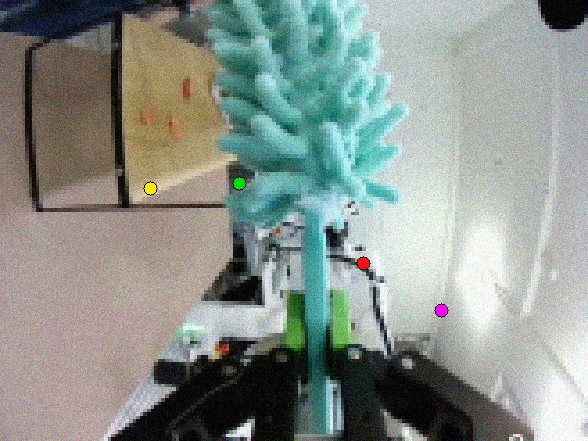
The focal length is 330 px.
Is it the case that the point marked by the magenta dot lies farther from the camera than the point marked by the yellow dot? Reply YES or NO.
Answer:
YES
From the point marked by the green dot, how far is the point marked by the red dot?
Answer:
3.7 ft
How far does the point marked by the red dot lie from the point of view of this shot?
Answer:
3.9 ft
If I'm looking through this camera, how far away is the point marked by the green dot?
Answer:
6.7 ft
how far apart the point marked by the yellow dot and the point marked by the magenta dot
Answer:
14.2 ft
